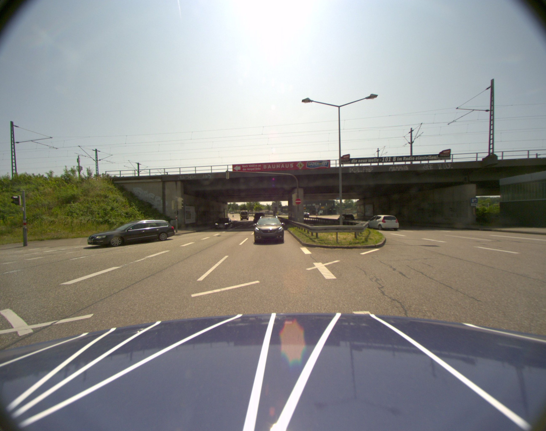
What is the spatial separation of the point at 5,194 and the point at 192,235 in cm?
2578

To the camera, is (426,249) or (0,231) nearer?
(426,249)

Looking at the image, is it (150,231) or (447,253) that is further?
(150,231)

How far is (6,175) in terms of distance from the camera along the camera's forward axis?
89.3 feet

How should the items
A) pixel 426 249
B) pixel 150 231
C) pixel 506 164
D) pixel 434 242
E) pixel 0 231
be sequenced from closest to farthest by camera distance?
1. pixel 426 249
2. pixel 434 242
3. pixel 150 231
4. pixel 0 231
5. pixel 506 164

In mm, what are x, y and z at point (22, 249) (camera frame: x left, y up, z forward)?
(15436, -1927, 11756)

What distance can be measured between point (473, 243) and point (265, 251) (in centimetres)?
1158

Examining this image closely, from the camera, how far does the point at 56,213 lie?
58.4 ft

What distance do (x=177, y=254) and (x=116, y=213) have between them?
17.1 metres

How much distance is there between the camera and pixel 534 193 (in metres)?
17.2

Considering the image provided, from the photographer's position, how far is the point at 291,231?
54.8ft

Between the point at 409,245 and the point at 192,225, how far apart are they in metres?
26.7

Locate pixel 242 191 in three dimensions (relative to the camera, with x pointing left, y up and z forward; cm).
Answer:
(466, 388, 2805)

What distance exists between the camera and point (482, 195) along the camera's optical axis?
4324cm

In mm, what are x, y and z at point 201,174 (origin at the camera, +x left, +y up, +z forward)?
(9317, 5435, 24496)

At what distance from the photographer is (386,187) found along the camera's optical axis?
26973 mm

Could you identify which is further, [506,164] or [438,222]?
[438,222]

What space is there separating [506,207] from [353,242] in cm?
2203

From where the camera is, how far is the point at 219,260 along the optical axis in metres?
7.47

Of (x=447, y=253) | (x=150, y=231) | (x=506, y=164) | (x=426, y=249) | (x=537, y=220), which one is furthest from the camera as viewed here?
(x=506, y=164)

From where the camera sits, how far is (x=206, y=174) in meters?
24.6

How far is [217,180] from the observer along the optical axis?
26495mm

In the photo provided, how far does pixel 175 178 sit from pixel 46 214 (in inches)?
483
